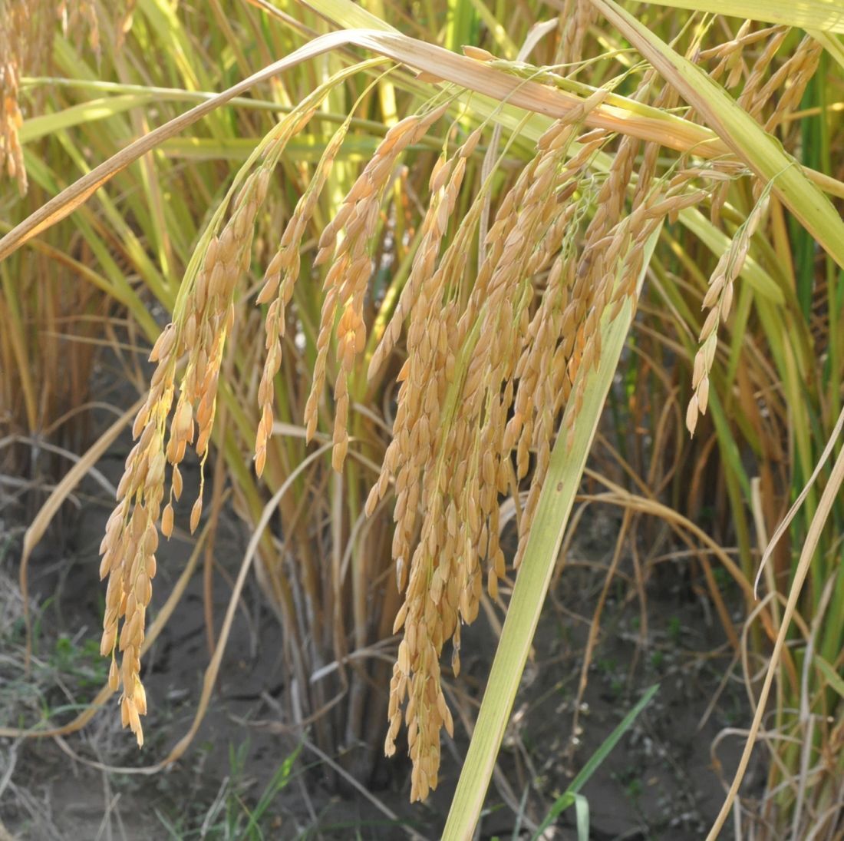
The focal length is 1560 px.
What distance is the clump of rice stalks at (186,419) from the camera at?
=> ~38 centimeters.
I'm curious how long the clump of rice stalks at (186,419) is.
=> ~16 centimeters.
